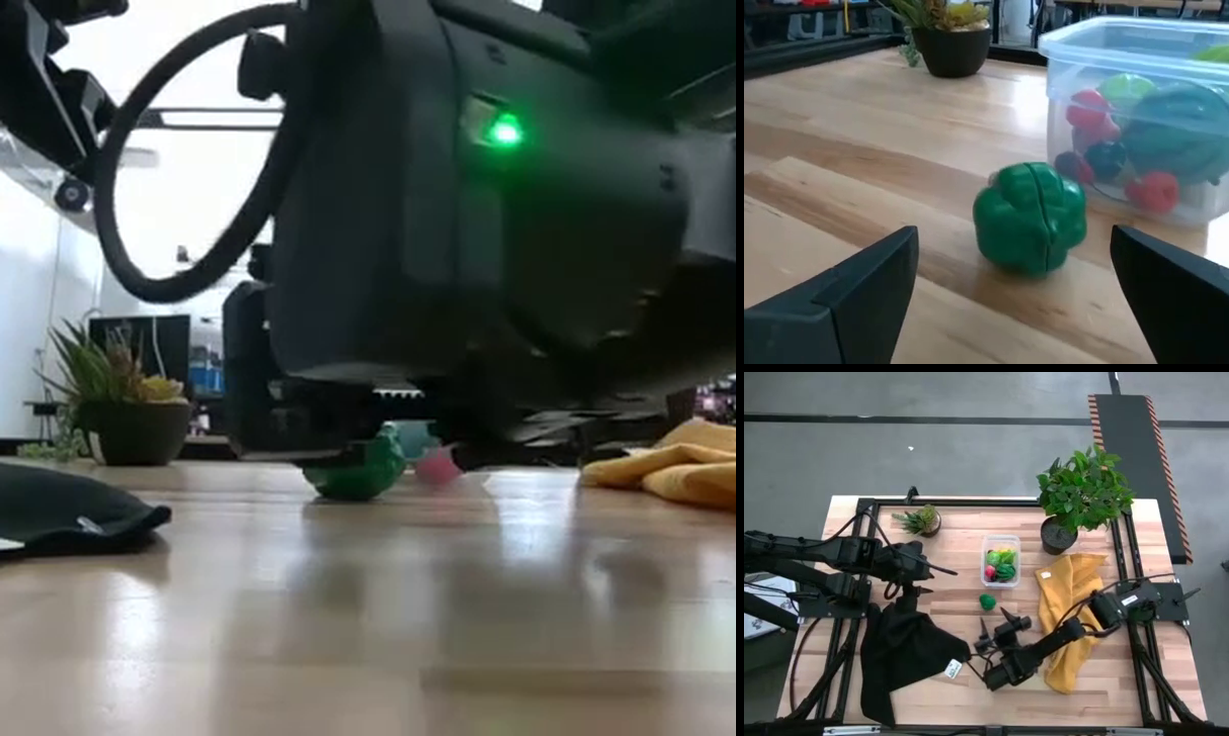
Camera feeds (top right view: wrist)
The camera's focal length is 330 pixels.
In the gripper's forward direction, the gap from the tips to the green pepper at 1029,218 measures 0.6 inches.
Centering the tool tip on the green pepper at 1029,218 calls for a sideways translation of 0.2 inches right.
